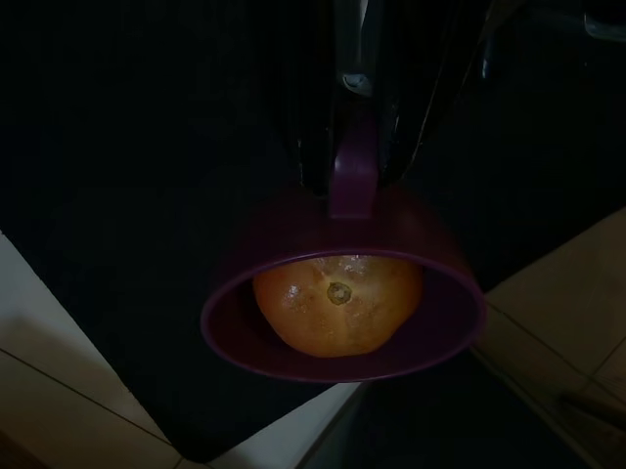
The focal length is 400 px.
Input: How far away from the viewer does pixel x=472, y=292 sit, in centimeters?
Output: Approx. 11.9 cm.
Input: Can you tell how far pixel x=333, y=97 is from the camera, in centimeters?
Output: Approx. 6.8 cm.
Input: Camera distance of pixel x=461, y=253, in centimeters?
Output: Approx. 11.7 cm.
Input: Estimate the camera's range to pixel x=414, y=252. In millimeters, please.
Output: Approx. 92 mm.
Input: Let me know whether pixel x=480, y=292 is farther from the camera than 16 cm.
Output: No.
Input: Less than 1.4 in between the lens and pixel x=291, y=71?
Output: No.
